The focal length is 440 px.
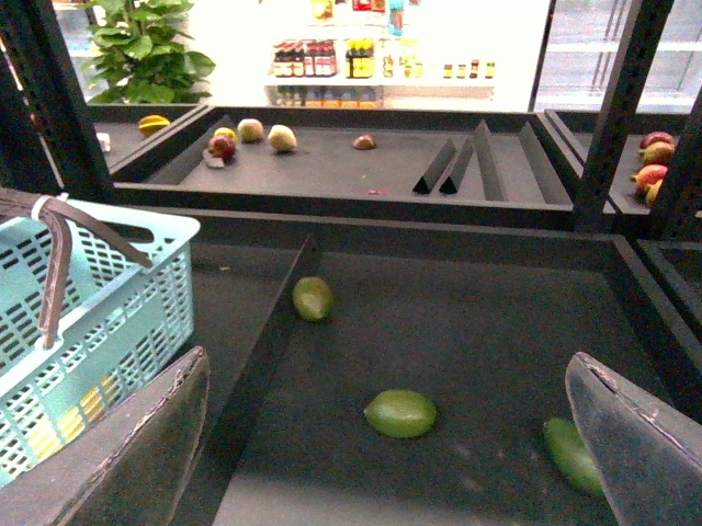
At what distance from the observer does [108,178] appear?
0.985m

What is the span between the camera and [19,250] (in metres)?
0.602

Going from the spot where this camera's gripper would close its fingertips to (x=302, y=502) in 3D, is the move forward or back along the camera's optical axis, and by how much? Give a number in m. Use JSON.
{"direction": "forward", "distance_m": 0.376}

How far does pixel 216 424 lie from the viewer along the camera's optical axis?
496mm

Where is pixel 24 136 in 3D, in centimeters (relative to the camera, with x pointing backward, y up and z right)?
(-81.2, 24.8, -61.4)

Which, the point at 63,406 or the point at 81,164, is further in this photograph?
the point at 81,164

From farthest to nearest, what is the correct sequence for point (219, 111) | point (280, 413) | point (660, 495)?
point (219, 111) → point (280, 413) → point (660, 495)

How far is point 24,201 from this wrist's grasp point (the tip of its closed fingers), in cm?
44.1

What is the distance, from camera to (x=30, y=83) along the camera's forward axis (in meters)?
0.827

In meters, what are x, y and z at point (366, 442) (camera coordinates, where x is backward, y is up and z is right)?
(-0.531, -0.213, 0.019)

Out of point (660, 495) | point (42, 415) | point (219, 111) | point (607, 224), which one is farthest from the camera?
point (219, 111)

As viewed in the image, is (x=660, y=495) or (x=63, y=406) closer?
(x=660, y=495)

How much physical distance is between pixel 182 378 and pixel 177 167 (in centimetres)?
129.8

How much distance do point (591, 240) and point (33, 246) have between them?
3.005ft

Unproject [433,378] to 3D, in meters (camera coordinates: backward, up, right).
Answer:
(-0.612, -0.155, 0.116)

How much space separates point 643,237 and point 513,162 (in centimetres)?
50.3

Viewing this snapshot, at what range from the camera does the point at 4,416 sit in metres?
0.366

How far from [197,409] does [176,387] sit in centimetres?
1.3

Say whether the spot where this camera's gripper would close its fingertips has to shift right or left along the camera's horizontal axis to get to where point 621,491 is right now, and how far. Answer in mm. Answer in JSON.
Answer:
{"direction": "right", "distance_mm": 44}

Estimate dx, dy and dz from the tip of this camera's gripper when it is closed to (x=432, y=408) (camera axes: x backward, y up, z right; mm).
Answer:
(-433, -149, 92)

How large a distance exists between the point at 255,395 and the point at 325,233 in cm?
39.5

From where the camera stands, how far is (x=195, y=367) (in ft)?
0.298

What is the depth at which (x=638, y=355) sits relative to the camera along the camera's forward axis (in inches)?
25.49

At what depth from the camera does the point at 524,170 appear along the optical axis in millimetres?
1240

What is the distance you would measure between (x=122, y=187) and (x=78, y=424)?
69.5 centimetres

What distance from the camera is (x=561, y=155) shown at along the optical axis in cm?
115.6

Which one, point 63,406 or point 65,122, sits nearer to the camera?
point 63,406
